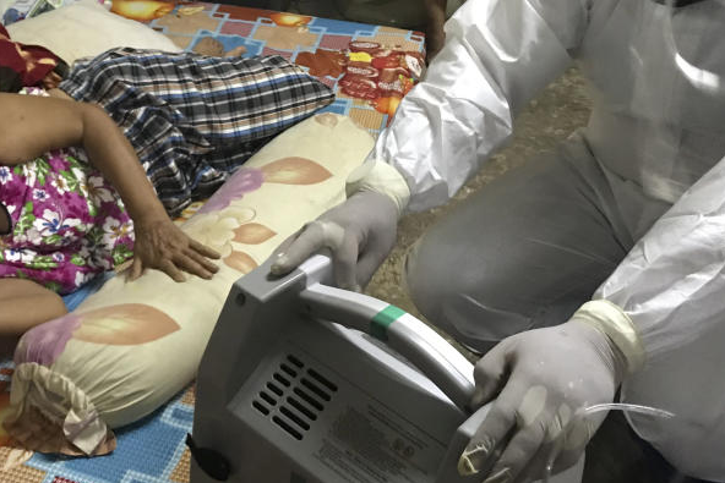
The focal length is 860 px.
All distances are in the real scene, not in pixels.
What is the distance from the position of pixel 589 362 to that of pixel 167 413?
671 millimetres

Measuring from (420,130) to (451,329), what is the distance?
43 centimetres

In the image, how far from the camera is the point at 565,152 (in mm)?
1386

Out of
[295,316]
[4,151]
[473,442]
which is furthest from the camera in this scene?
[4,151]

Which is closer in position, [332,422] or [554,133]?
[332,422]

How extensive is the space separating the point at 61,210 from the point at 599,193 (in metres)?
0.87

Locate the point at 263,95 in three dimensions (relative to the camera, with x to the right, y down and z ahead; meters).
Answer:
(-0.20, -0.29, 1.69)

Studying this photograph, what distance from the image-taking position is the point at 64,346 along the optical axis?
3.77 ft

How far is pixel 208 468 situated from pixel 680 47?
714mm

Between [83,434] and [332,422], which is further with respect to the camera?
[83,434]

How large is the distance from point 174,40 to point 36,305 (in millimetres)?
965

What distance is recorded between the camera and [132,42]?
1.84m

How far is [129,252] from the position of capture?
1.50m

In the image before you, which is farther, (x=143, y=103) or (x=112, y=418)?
(x=143, y=103)

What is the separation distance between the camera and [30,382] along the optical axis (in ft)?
3.81

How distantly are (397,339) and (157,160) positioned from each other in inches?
37.5

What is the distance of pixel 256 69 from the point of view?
1.73m

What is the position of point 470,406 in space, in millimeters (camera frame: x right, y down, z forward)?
(89, 136, 728)

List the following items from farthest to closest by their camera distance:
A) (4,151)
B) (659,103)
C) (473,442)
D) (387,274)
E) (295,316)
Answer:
1. (387,274)
2. (4,151)
3. (659,103)
4. (295,316)
5. (473,442)

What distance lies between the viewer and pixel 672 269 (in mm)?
865

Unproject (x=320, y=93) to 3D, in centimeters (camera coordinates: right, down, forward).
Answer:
(-9, -31, 176)

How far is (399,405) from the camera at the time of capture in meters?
0.76

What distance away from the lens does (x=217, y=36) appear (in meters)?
2.09
